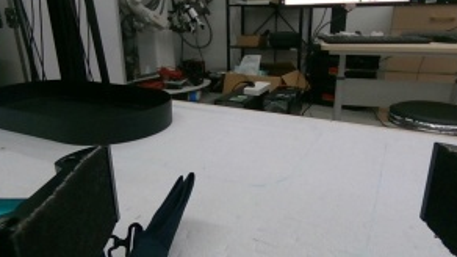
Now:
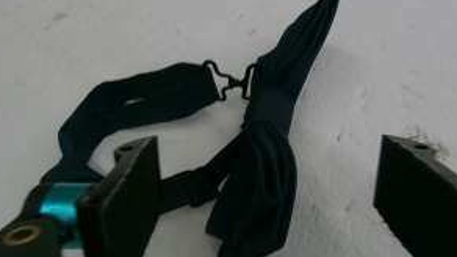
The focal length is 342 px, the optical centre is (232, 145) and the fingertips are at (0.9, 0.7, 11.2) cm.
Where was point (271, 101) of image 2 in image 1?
[148, 246]
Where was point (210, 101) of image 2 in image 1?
out of view
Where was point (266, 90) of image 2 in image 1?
[144, 239]
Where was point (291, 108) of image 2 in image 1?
[165, 253]
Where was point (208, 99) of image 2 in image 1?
out of view
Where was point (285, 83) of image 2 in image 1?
[159, 233]
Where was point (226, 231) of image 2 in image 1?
out of view
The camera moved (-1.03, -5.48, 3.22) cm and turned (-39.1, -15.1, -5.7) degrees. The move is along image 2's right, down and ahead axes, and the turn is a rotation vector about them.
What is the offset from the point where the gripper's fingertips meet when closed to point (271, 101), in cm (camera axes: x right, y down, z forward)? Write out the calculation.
In image 1: (148, 246)
Lens distortion: small
Corrected for the turn = (148, 246) rotated by (39.1, 15.1, 5.7) degrees = (244, -3)
Disparity in y = -3 - 101 = -104 px
Pixels from centre = -3 - 145 = -148 px
Depth = (focal length · move down - pixels from centre · move ahead) / disparity = (342 · (-5.48) - (-148) · 3.22) / (-104) = (-1874.16 - (-476.56)) / (-104) = -1397.6 / (-104) = 13.4 cm
Right of the camera = (x - centre x) · depth / focal length = (271 - 232) · 13.4 / 342 = 1.5 cm
Down from the camera = (y - centre y) · depth / focal length = (101 - 145) · 13.4 / 342 = -1.7 cm
Offset = (right, down, depth) - fingertips = (1.5, -1.7, 13.4) - (0.9, 0.7, 11.2) = (0.6, -2.4, 2.2) cm
Between the fingers? no
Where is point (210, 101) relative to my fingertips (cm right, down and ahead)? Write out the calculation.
In image 1: out of view, so can't triangulate
Estimated depth ≈ 16.1 cm
Right of the camera = (x - centre x) · depth / focal length = (210 - 232) · 16.1 / 342 = -1.0 cm
Down from the camera = (y - centre y) · depth / focal length = (101 - 145) · 16.1 / 342 = -2.1 cm
Offset = (right, down, depth) - fingertips = (-1.0, -2.1, 16.1) - (0.9, 0.7, 11.2) = (-1.9, -2.8, 4.9) cm
Between the fingers? no
